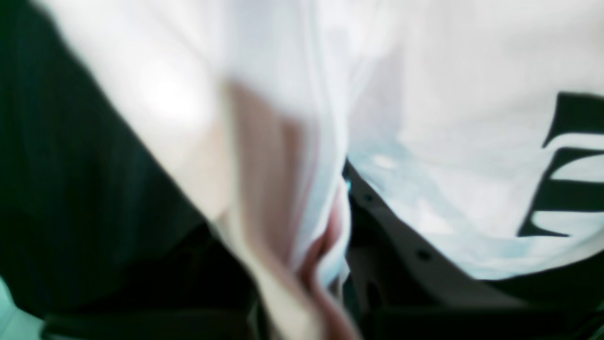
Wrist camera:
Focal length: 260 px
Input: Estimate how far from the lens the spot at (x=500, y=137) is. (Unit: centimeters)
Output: 12.5 centimeters
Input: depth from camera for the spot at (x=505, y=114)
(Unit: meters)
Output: 0.123 meters
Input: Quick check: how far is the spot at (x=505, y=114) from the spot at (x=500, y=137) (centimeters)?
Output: 1.1 centimeters
